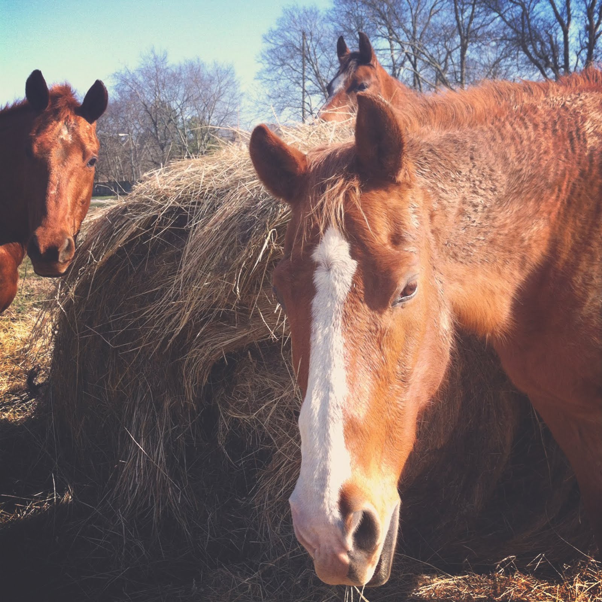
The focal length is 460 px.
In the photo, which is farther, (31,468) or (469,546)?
(31,468)

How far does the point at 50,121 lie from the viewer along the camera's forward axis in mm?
4262

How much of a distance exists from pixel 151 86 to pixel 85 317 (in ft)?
62.0

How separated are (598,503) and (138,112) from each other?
20.9 metres

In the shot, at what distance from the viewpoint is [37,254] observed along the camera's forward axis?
143 inches

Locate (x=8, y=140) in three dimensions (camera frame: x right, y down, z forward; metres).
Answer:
(-2.71, -1.49, 4.26)

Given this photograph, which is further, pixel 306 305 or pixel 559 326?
pixel 559 326

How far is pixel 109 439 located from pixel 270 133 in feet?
9.42

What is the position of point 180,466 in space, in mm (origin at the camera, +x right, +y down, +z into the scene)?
(-877, 1202, 3338)

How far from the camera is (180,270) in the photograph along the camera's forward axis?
3.21m

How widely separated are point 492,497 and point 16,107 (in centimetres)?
522

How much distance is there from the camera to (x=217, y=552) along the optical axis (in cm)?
297

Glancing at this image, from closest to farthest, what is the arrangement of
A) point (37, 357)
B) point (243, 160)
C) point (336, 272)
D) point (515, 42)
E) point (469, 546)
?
point (336, 272) → point (469, 546) → point (243, 160) → point (37, 357) → point (515, 42)

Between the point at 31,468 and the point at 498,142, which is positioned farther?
the point at 31,468

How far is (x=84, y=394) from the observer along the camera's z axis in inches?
143

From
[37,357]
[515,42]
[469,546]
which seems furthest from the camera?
[515,42]

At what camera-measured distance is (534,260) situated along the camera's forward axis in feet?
6.23

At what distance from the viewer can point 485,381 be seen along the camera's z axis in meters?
2.84

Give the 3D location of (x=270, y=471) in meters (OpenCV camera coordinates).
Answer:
(-0.20, 1.13, 3.04)

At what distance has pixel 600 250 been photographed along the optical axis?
6.25 feet

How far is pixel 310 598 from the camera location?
250cm

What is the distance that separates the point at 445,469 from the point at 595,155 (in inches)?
78.4

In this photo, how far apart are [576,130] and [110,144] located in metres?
18.8
